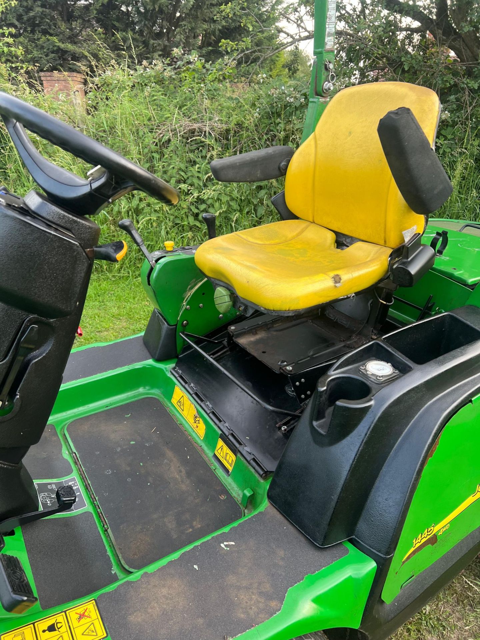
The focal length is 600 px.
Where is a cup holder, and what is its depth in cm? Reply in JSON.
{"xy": [341, 398], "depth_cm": 118.1}
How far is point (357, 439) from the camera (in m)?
1.094
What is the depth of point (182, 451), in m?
1.536
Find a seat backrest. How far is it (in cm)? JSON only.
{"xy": [358, 165], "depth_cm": 155.0}
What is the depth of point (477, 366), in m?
1.224
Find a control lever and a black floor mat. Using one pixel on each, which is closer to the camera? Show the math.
Control lever: at (136, 238), depth ≈ 160.8 cm
Black floor mat: at (150, 480), depth ≈ 145.5 cm
Depths: 145.5 < 160.8
Closer: black floor mat
